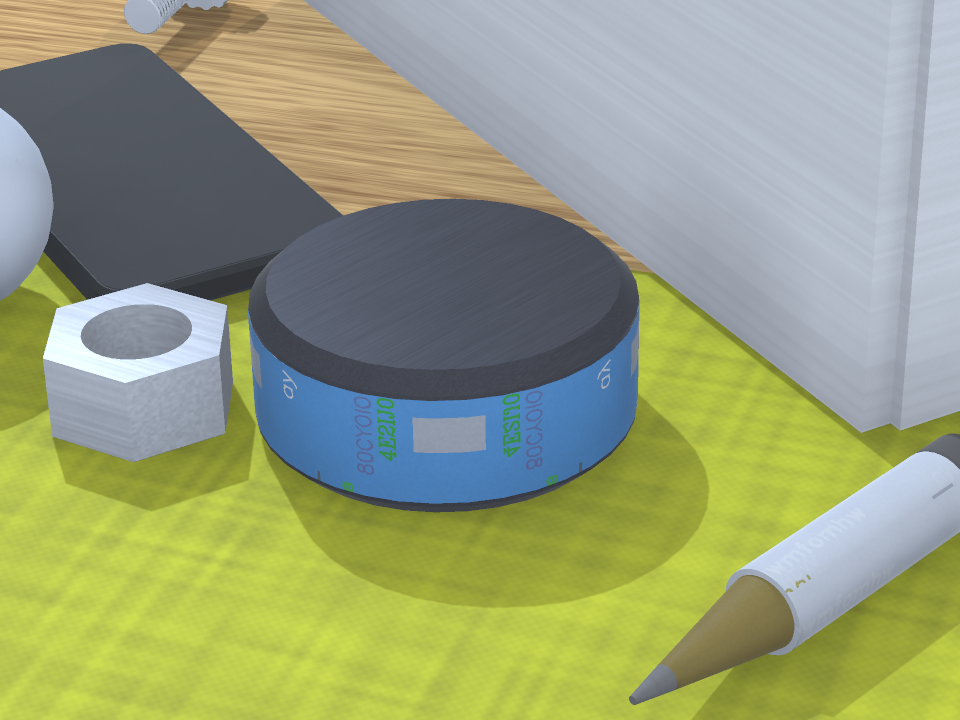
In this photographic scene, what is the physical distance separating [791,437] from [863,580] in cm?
7.0

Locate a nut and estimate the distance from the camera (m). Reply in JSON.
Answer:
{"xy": [139, 390], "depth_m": 0.543}

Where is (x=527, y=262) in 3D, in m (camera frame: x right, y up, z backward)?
(0.010, 0.021, -0.553)

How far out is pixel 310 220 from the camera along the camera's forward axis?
2.053 feet

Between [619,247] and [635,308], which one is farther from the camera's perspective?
[619,247]

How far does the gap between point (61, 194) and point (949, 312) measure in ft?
0.758

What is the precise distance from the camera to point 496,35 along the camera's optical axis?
0.660 m

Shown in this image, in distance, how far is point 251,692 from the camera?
48.1 centimetres

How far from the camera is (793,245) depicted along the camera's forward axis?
0.557 meters

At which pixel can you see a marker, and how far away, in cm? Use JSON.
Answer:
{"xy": [821, 569], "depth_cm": 48.4}

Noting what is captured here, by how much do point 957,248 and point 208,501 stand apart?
16.8cm

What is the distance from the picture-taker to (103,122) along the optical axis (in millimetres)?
677

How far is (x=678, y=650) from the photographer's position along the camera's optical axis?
0.469 metres

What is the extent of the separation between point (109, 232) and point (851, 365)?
19.0 cm

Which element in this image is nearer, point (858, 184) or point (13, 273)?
point (858, 184)

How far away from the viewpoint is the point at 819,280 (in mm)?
551

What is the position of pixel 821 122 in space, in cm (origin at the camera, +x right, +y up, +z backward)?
(7.2, 5.0, -53.5)

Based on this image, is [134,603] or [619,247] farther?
[619,247]

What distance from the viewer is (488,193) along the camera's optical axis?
65.5 centimetres
